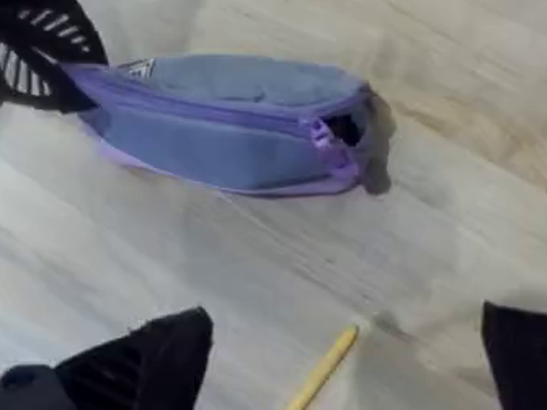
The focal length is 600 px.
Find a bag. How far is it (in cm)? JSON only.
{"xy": [247, 124], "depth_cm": 34.7}
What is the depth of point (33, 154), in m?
0.481
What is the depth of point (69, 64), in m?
0.370
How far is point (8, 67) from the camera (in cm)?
35.4
